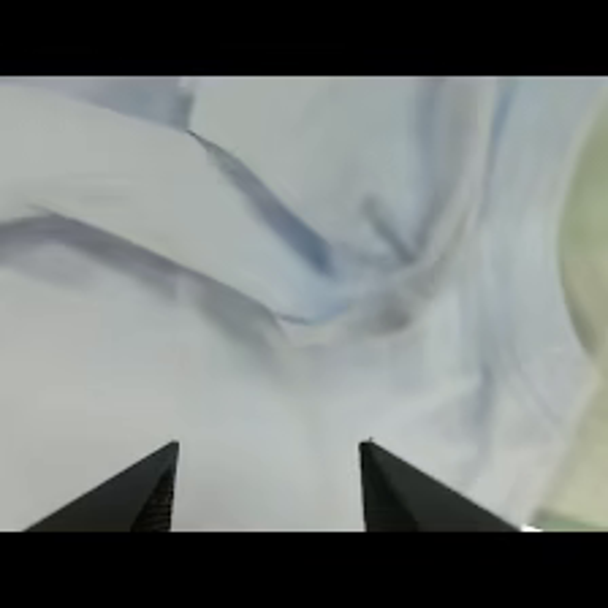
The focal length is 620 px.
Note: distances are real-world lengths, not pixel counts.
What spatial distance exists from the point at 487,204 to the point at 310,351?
99 millimetres

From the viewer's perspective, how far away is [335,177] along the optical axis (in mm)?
254

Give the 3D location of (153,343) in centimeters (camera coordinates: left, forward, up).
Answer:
(5.6, 31.5, -0.3)

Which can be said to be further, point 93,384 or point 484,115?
point 93,384

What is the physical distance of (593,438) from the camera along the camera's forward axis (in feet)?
0.866

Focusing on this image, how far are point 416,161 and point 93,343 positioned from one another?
7.33 inches

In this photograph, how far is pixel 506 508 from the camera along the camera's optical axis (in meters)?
0.291

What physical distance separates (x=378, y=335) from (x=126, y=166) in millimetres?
137

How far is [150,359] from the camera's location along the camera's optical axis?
32.0cm

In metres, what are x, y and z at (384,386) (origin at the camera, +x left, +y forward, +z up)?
(-0.055, 0.285, -0.022)

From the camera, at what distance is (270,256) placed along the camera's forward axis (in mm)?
277

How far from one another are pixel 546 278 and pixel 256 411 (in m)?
0.146

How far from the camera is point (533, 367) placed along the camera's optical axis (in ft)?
0.851

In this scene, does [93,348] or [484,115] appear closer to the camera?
[484,115]

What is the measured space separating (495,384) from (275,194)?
12.5 centimetres

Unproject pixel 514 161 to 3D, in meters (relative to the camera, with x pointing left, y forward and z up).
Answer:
(-0.093, 0.232, 0.066)

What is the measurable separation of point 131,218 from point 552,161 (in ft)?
0.588

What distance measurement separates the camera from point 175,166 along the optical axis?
0.901ft

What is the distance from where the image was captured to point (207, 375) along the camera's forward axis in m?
0.313

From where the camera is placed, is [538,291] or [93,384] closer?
[538,291]

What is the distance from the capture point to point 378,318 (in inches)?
10.72
